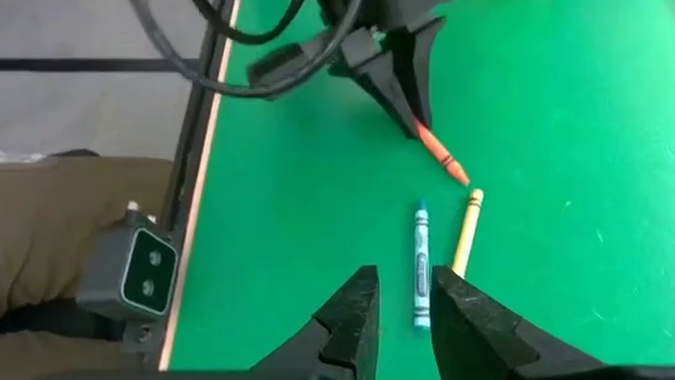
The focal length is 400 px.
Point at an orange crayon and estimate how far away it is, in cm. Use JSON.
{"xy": [429, 140], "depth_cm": 29.7}
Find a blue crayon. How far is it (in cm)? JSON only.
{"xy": [420, 215], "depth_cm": 27.3}
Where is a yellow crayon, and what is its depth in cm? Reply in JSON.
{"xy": [476, 197], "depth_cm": 27.4}
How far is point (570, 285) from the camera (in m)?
0.254
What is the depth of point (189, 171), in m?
0.294
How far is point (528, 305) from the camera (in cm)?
24.9
